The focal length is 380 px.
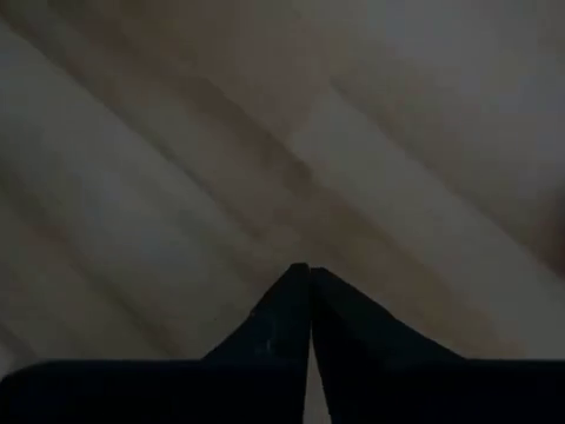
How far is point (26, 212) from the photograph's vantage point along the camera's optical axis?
0.370ft

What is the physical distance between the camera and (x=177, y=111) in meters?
0.12

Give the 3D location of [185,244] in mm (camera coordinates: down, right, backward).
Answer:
(10, -29, -114)

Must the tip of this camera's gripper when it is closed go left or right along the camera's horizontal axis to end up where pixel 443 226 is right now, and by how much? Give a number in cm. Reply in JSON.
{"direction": "right", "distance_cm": 4.0}

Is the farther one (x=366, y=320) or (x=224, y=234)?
(x=224, y=234)

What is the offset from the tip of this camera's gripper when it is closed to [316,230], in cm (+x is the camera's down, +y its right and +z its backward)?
(-1.4, 0.1, -0.6)

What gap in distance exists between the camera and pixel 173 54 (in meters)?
0.12

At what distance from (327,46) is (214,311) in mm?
87

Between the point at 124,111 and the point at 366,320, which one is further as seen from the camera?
the point at 124,111

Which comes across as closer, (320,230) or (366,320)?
(366,320)

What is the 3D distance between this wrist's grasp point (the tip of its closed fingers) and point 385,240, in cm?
2.6

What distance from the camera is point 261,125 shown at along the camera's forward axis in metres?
0.12

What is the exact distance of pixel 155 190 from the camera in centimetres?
11.4

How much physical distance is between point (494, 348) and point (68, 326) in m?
0.13

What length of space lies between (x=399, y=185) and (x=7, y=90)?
0.12m

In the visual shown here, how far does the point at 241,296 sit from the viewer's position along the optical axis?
0.373 feet

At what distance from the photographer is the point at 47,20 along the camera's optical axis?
115mm

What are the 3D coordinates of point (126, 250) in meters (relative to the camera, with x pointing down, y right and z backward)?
(0.011, -0.047, -0.113)

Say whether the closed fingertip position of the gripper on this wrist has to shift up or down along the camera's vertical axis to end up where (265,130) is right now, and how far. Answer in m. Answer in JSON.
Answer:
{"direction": "up", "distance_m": 0.044}

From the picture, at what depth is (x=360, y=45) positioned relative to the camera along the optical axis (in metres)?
0.12

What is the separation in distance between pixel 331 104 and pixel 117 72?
0.07 m

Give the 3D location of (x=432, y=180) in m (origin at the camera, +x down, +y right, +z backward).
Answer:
(-0.009, 0.046, -0.117)

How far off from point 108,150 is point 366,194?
0.259ft

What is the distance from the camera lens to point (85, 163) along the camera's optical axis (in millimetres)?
114

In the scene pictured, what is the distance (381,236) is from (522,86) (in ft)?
0.21
